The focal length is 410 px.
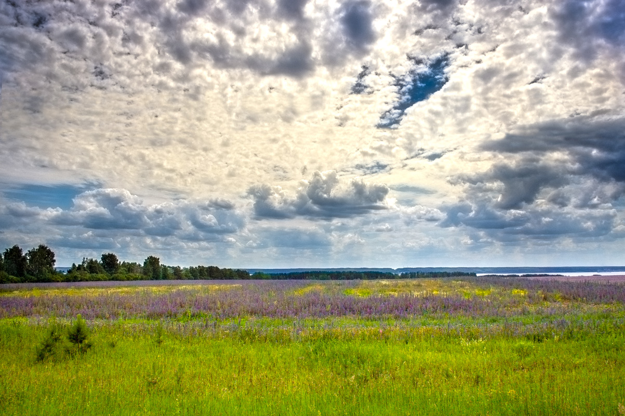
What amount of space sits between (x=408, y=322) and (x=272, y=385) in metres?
10.1

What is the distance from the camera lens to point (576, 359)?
963 cm

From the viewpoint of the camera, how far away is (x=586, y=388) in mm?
7137

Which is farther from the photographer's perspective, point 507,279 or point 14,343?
point 507,279

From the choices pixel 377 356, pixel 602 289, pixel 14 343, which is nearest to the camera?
pixel 377 356

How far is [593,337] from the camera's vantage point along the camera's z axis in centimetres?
1248

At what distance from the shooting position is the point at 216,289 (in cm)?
3638

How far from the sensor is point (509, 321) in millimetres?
16562

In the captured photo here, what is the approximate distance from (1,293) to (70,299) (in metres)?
10.2

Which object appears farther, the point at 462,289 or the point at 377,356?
the point at 462,289

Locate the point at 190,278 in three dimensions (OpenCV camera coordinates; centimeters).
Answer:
(-2050, 1182, 6888)

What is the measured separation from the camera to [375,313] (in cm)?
2047

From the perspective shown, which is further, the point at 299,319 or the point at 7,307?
the point at 7,307

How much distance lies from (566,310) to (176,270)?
6238 centimetres

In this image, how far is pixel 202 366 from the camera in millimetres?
9695

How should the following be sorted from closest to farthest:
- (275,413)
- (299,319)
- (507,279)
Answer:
(275,413) → (299,319) → (507,279)

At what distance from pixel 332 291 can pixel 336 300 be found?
7.47 metres

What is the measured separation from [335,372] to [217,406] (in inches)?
129

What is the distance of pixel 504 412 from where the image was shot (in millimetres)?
6254

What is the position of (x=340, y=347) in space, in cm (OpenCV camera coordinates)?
(76, 379, 1118)

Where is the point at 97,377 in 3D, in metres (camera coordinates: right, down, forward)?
(-4.62, 3.63, 8.81)

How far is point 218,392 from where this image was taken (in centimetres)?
762

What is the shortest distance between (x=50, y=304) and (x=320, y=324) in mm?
17962
